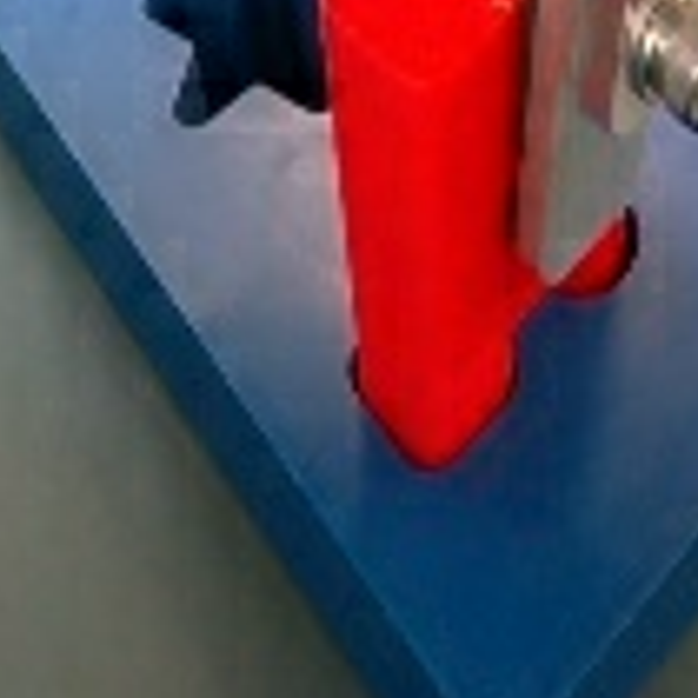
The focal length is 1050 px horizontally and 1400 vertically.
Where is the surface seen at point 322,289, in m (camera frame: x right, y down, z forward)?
(-0.004, -0.008, 0.184)

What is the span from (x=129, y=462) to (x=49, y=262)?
48 millimetres

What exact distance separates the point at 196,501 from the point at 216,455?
1.0 cm

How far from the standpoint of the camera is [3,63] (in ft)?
0.729

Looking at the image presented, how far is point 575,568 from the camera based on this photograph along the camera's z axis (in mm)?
159

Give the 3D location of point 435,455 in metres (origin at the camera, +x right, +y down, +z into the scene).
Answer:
(0.014, 0.013, 0.165)

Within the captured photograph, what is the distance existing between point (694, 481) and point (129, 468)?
4.79 inches

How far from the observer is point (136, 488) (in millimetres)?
227

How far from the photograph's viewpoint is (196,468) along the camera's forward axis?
22.7 centimetres

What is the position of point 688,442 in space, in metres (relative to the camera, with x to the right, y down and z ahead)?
(0.055, 0.011, 0.166)

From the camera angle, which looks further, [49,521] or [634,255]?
[49,521]

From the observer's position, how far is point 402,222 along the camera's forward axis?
0.131 m

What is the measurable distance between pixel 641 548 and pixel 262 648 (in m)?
0.083

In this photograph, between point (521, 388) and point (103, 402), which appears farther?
point (103, 402)

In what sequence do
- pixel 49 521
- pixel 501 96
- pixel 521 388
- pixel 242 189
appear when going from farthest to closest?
pixel 49 521 → pixel 242 189 → pixel 521 388 → pixel 501 96

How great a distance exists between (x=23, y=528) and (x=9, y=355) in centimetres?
3.4

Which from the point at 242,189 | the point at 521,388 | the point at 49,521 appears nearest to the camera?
the point at 521,388

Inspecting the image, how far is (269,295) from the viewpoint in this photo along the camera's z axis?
185 mm

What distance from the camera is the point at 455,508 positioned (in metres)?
0.165

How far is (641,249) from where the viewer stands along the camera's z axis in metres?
0.182

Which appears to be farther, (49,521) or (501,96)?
(49,521)

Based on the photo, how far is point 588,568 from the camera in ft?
0.520

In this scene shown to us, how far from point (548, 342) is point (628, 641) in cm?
4.0
